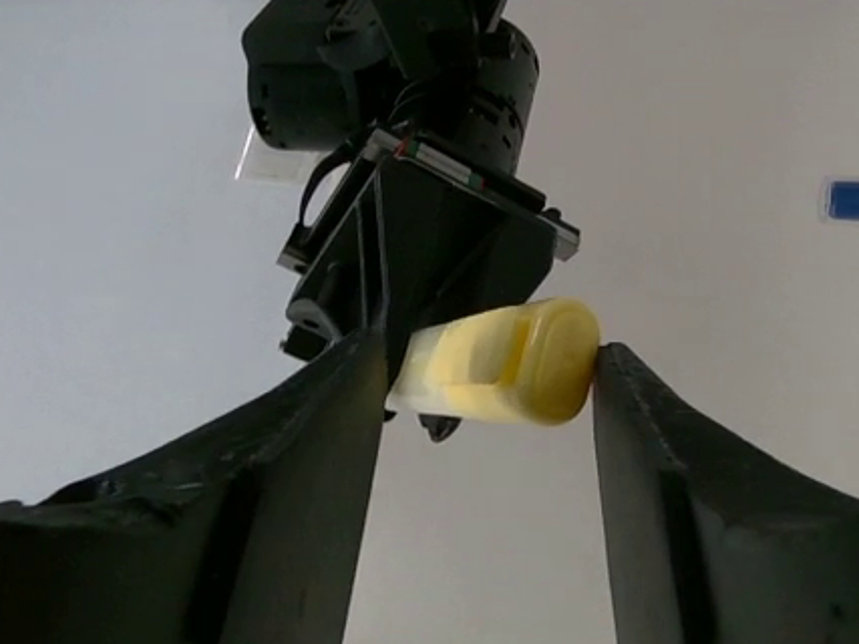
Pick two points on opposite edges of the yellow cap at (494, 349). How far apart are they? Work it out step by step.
Actual size ≈ 2.2 cm
Edges: (491, 421), (496, 308)
Size in pixels = √((496 - 491)² + (421 - 308)²) = 113 px
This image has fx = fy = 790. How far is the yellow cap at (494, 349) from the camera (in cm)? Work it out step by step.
Distance from the camera = focal length × actual size / size in pixels = 790 × 2.2 / 113 = 15.4 cm
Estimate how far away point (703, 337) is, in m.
0.699
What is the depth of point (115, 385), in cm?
77.1
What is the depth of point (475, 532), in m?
0.654
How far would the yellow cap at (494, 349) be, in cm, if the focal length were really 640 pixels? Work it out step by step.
Distance from the camera = focal length × actual size / size in pixels = 640 × 2.2 / 113 = 12.5 cm
